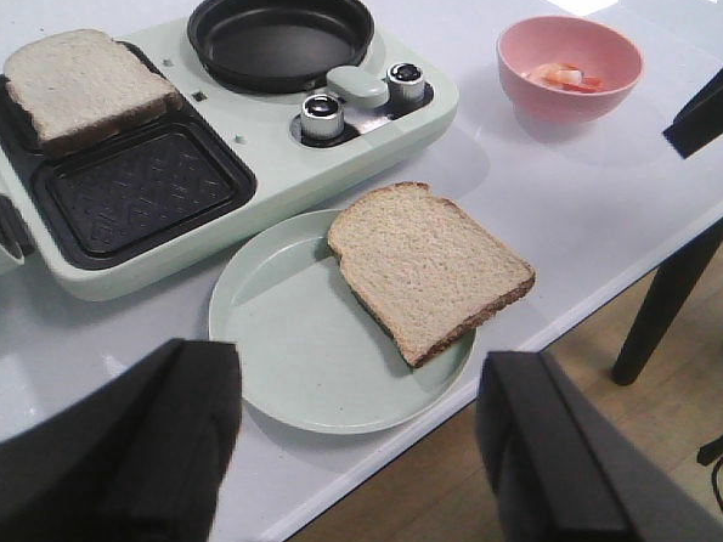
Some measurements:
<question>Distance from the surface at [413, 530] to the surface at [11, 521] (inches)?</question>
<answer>44.6 in</answer>
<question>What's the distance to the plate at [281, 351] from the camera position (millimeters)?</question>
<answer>409 mm</answer>
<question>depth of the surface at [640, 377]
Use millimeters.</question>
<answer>1308 mm</answer>
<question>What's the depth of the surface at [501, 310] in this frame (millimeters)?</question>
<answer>445 mm</answer>
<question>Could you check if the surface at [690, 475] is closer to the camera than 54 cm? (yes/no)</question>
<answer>No</answer>
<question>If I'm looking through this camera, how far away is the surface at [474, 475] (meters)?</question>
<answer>1.160 m</answer>
